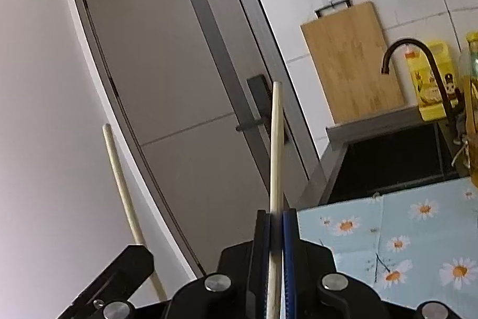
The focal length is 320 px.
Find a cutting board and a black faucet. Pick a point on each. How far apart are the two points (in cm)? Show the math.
Cutting board: pixel (345, 41), depth ≈ 101.4 cm
Black faucet: pixel (450, 113), depth ≈ 83.4 cm
Offset across the image ≈ 36.9 cm
Depth offset = 101.4 - 83.4 = 18.0 cm
Distance = √(offset across the image² + depth offset²) = √(36.9² + 18.0²) = 41.1 cm
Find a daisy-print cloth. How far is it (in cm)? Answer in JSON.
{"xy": [424, 243], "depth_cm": 45.5}
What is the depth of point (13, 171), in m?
1.004
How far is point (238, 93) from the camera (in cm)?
126.0
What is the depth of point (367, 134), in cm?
105.0
